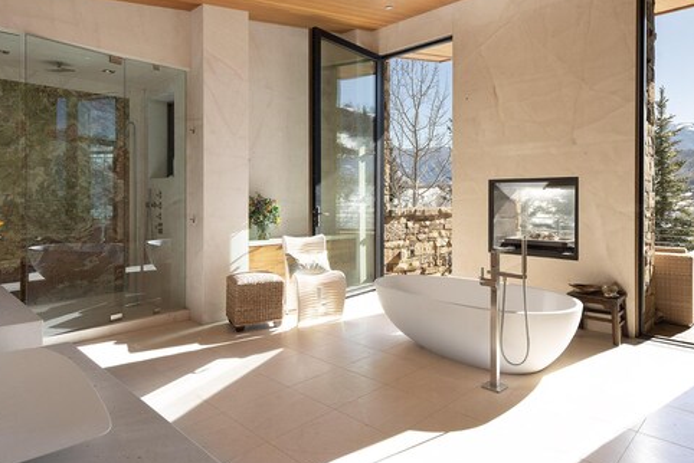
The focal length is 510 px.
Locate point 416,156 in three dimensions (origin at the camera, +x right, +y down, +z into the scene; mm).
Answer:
(1259, -1358, 8916)

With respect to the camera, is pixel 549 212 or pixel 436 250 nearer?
pixel 549 212

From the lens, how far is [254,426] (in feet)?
8.93

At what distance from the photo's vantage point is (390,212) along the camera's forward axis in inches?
262

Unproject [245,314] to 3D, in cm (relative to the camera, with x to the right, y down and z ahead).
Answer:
(-86, 71, 448)

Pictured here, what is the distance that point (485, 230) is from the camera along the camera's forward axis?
16.2 ft

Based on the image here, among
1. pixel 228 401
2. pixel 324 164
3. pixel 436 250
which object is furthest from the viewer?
pixel 436 250

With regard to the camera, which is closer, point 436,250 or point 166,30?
point 166,30

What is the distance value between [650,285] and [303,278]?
3048 mm

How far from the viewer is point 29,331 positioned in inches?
64.4

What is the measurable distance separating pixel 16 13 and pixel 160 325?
2.82 meters

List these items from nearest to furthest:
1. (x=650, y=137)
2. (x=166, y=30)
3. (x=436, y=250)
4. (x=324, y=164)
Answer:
(x=650, y=137) → (x=166, y=30) → (x=324, y=164) → (x=436, y=250)

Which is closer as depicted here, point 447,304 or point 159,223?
point 447,304

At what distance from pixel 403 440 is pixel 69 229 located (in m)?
3.33

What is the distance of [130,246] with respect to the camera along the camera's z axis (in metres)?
4.74

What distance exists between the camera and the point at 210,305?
4887 mm

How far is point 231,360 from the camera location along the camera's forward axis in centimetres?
377

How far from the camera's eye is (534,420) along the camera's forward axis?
269cm

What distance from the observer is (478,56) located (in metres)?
4.90

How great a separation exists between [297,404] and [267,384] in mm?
385

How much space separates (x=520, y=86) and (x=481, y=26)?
0.80 metres

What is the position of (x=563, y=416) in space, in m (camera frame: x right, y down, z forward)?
(1.18, 1.00, 2.73)

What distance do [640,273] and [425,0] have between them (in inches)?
128
